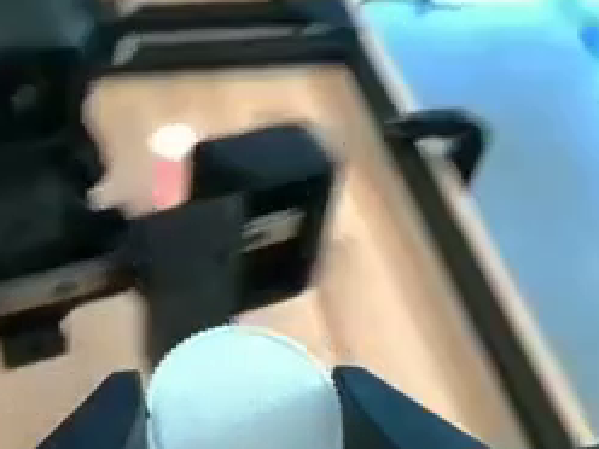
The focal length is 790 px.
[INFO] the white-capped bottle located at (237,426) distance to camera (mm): 92
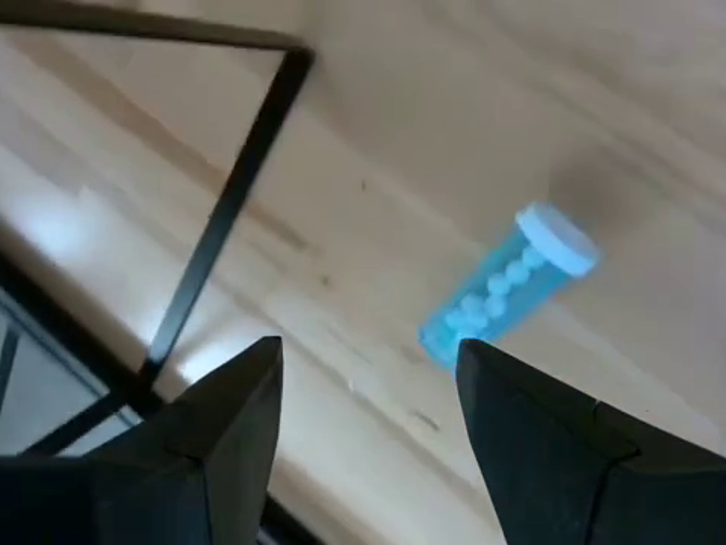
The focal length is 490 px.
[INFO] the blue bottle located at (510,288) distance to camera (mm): 158
